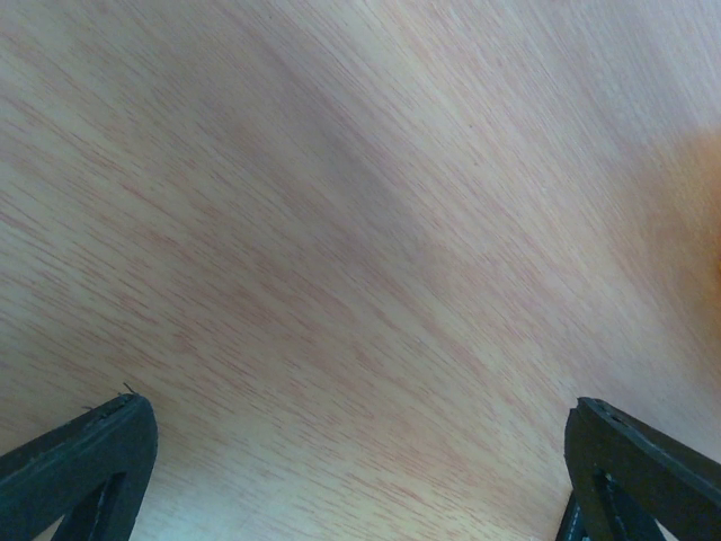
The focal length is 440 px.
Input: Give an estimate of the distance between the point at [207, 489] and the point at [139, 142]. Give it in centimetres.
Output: 8.3 cm
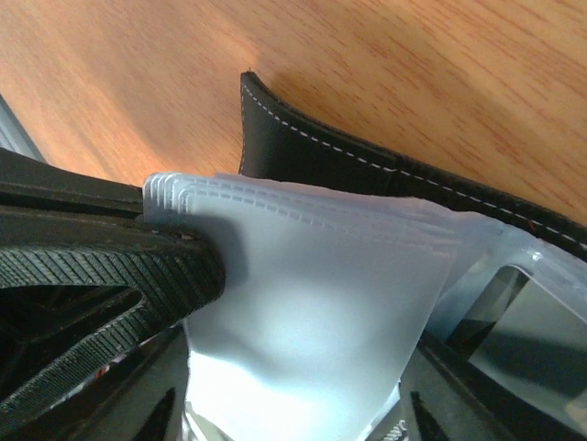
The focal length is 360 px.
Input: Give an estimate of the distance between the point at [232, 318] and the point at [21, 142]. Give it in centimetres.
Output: 37.2 cm
